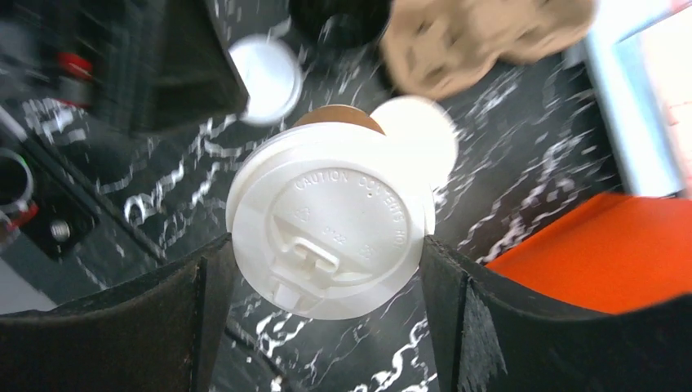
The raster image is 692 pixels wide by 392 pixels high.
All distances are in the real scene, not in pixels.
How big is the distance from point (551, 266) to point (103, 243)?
489 millimetres

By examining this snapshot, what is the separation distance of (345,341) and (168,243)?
0.239m

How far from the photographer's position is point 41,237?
1.324 ft

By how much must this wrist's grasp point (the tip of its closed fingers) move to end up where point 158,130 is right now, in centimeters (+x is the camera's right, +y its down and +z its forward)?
(-7.3, -4.7, 0.2)

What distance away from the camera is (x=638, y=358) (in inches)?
1.80

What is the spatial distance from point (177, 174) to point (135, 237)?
0.090 meters

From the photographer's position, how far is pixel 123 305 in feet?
0.242

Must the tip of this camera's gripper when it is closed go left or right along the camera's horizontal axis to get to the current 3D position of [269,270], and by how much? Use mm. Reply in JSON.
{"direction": "left", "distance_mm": 24}

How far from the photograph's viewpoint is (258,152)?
0.131m

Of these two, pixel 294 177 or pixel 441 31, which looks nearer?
pixel 294 177

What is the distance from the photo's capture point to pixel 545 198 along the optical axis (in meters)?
0.416

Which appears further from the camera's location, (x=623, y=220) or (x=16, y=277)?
(x=16, y=277)

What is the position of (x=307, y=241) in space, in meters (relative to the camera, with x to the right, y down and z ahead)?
(-0.016, 0.016, 0.139)

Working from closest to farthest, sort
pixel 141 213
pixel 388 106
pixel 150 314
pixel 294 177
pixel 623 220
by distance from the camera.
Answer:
1. pixel 150 314
2. pixel 294 177
3. pixel 388 106
4. pixel 623 220
5. pixel 141 213

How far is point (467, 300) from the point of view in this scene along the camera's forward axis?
0.097 meters

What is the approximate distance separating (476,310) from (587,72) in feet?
1.423

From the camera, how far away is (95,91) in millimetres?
138

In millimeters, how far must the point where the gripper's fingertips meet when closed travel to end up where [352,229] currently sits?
17

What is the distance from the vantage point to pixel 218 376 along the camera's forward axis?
1.397 ft

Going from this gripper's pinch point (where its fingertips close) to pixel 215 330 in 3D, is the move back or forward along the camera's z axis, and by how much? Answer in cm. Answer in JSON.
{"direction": "back", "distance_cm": 2.5}

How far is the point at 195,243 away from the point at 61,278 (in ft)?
0.536

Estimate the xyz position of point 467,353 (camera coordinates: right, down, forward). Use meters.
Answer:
(0.034, 0.042, 0.097)

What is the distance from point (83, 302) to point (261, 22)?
0.384 meters

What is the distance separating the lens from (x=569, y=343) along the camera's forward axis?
0.054 meters

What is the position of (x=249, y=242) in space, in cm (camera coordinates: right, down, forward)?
(-3.9, 1.7, 14.0)

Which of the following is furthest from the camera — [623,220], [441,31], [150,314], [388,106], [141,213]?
[141,213]
